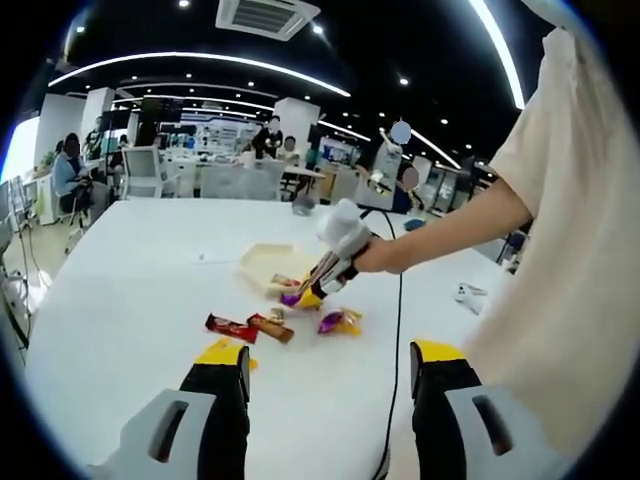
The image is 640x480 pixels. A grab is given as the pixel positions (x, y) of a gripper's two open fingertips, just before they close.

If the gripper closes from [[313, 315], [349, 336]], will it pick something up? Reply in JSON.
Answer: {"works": true}

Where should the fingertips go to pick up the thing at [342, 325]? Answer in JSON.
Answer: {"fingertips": [[320, 317], [341, 333]]}

